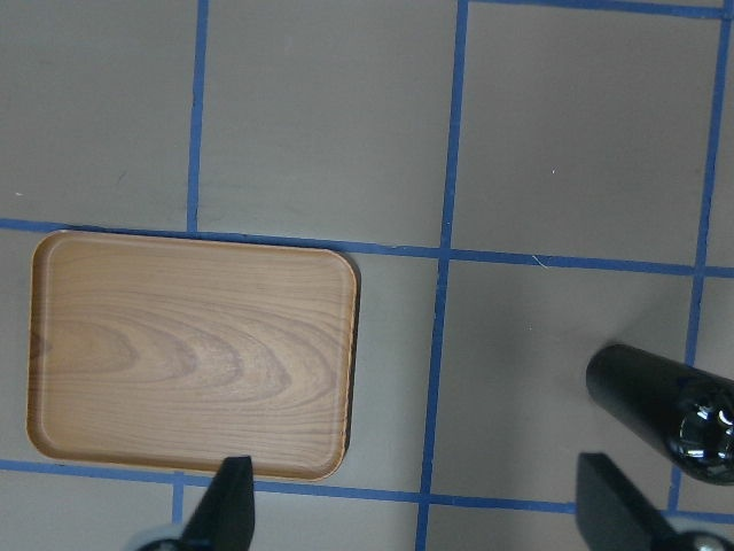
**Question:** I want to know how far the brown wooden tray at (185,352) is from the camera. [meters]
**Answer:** Somewhere near 0.517 meters.

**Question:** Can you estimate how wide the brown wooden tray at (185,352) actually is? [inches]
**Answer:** Best guess: 12.2 inches.

